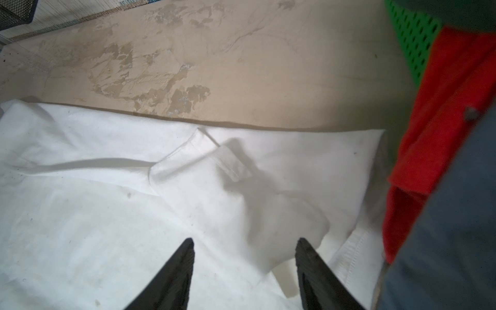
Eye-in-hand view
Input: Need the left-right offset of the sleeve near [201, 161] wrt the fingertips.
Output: Left by 1.8 inches
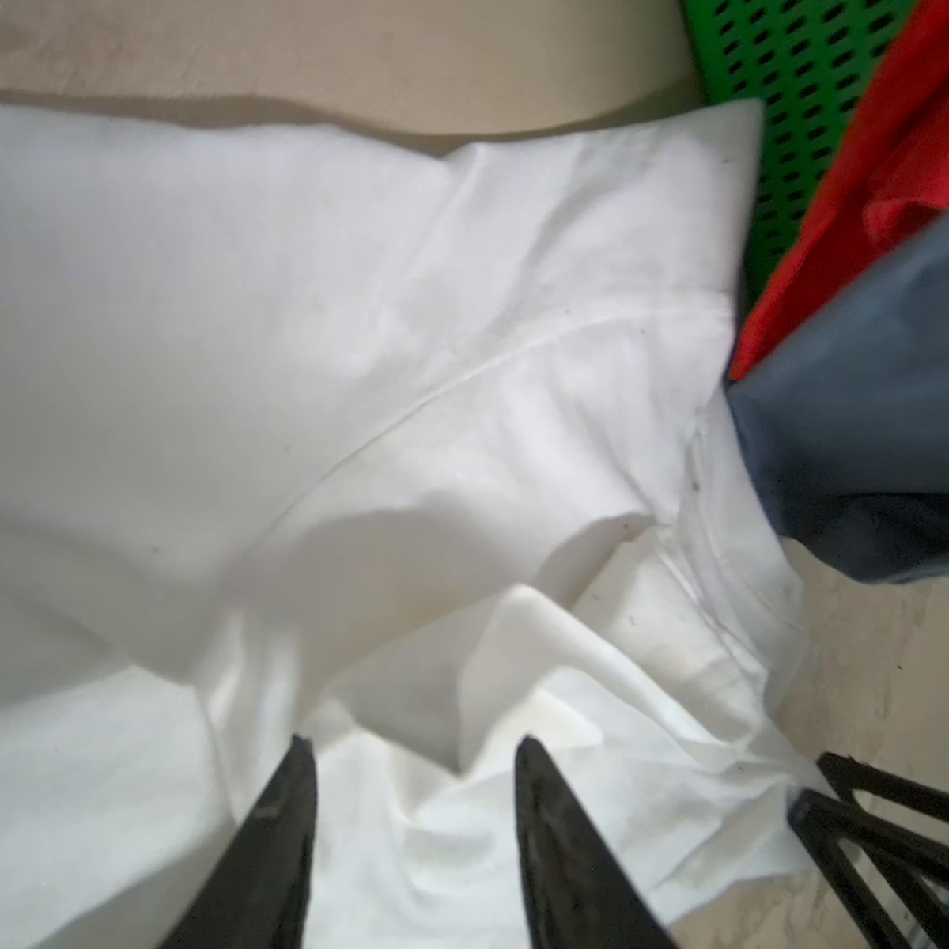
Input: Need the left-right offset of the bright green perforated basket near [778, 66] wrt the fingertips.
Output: Right by 5.6 inches
